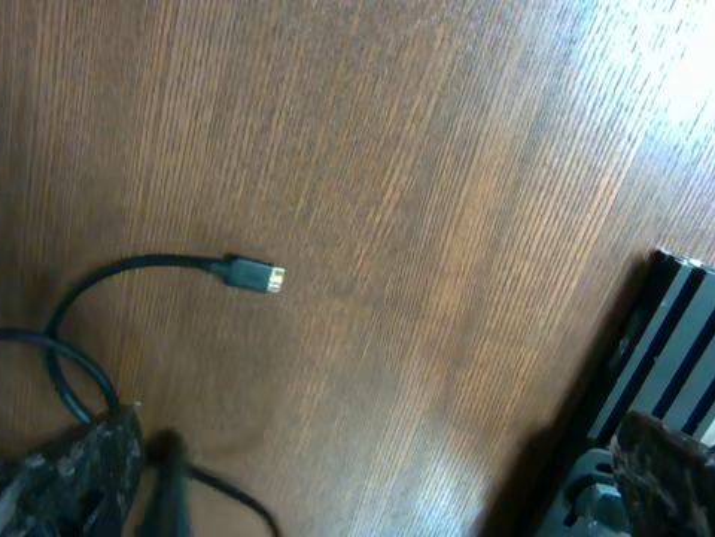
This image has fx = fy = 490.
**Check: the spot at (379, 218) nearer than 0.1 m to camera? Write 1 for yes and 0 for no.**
0

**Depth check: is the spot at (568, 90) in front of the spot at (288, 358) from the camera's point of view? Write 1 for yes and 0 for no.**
1

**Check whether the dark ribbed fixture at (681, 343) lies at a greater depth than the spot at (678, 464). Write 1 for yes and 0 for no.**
1

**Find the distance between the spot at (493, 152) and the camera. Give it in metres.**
0.219

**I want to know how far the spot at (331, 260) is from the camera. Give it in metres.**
0.241

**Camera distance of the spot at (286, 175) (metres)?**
0.228

